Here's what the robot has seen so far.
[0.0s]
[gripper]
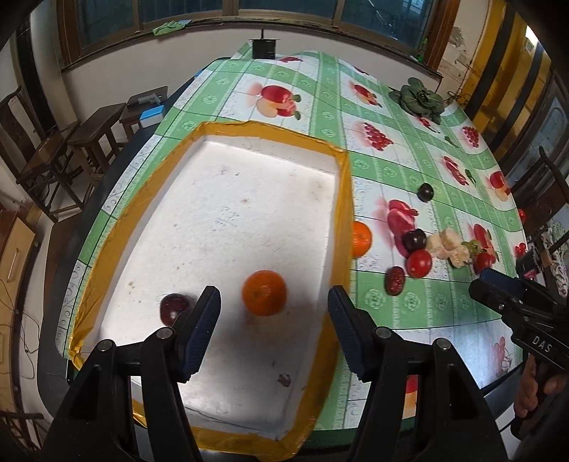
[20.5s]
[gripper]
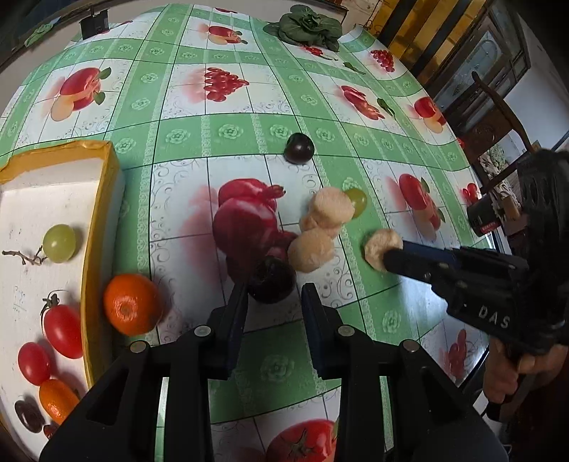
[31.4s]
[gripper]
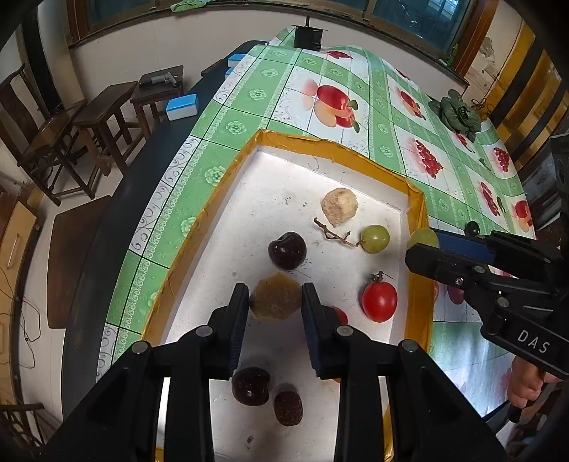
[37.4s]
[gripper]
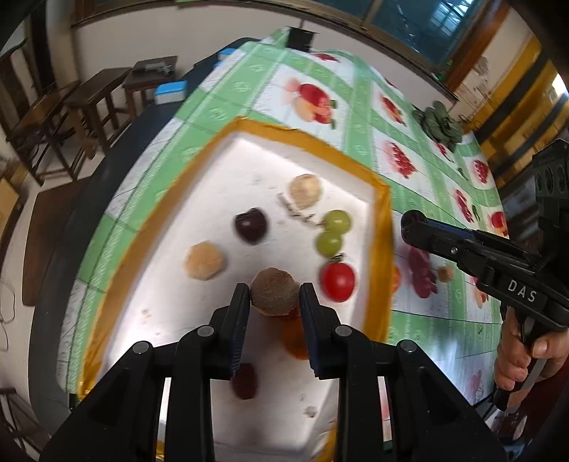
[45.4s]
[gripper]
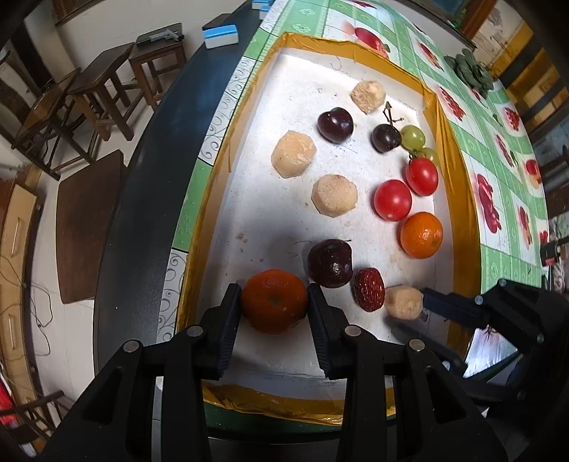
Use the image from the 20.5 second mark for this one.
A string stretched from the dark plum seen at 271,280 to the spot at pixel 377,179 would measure 16.9 cm.
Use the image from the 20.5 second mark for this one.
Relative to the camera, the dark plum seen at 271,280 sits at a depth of 11.5 cm.
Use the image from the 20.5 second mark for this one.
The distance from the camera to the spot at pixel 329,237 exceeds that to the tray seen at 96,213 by 5.4 cm.
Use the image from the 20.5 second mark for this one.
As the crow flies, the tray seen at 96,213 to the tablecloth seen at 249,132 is 14.9 cm.
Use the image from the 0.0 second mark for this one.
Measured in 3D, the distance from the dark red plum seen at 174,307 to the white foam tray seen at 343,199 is 17.7 cm.
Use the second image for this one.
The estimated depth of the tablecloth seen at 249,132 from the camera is 18.9 cm.
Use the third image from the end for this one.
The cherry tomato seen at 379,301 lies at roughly 15.2 cm from the camera.
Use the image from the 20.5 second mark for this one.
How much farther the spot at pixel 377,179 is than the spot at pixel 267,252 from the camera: 6.1 cm.
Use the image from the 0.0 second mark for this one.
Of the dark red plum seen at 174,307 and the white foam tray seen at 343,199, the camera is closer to the dark red plum.
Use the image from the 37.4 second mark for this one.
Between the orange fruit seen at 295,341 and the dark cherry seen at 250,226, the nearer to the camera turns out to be the orange fruit.
